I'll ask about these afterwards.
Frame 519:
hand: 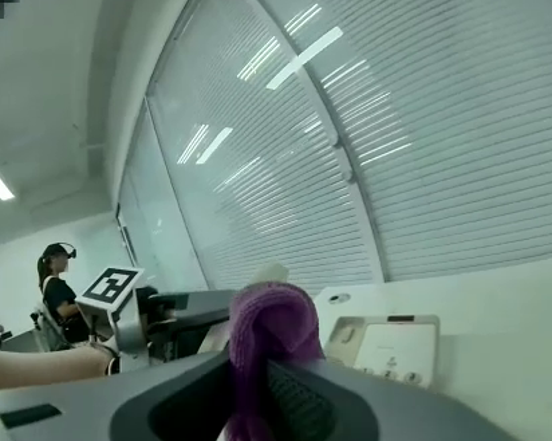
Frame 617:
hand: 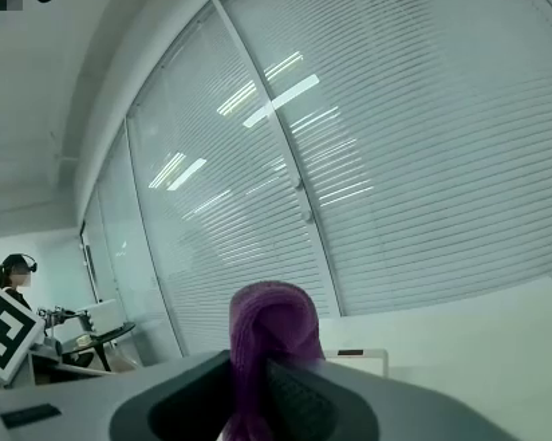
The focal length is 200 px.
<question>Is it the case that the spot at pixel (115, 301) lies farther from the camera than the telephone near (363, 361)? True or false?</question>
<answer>True.</answer>
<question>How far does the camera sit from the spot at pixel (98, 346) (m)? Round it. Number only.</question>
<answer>1.2</answer>
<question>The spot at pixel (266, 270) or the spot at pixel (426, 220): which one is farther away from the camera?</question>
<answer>spot at pixel (266, 270)</answer>
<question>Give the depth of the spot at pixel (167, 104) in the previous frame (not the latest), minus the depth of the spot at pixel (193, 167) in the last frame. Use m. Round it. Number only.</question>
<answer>0.3</answer>
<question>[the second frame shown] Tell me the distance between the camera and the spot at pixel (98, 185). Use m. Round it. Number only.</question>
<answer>1.9</answer>
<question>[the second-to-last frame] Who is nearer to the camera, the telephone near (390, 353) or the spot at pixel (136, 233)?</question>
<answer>telephone near (390, 353)</answer>
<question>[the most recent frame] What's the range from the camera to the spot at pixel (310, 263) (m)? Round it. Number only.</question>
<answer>0.6</answer>
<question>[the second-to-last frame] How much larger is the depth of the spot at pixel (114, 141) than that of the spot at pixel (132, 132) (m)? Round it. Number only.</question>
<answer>0.6</answer>
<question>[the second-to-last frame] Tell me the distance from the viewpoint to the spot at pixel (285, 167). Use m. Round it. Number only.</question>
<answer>0.7</answer>
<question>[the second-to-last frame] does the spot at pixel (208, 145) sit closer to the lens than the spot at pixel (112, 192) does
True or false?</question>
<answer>True.</answer>
